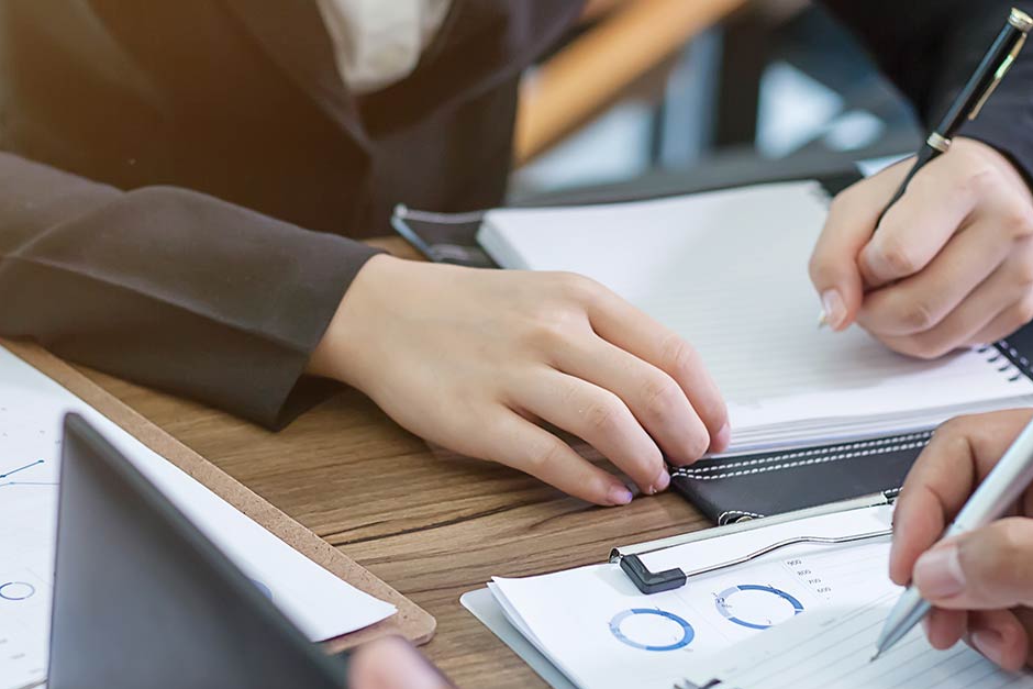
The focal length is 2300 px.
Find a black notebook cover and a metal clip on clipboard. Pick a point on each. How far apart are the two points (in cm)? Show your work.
Black notebook cover: at (865, 455), depth ≈ 87.2 cm
Metal clip on clipboard: at (680, 576), depth ≈ 76.2 cm
Difference across the image ≈ 8.9 cm
Depth difference = 87.2 - 76.2 = 11.0 cm
Straight-line distance = √(difference across the image² + depth difference²) = √(8.9² + 11.0²) = 14.1 cm
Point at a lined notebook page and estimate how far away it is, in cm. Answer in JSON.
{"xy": [753, 312], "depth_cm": 97.2}
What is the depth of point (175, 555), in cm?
60.2
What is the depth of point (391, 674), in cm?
51.5
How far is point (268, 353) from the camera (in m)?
0.885
